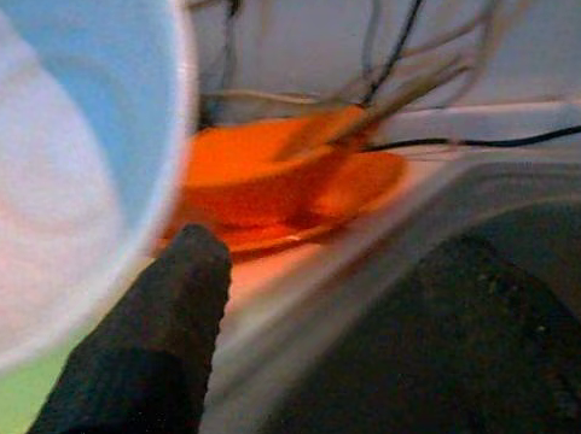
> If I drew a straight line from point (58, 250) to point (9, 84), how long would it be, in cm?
6.3 cm
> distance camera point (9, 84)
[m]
0.171 m
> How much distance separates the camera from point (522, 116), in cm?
41.6 cm
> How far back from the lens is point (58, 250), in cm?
16.1 cm
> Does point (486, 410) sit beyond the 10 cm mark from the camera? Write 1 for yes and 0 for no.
0
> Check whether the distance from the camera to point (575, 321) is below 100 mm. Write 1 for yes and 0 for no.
1
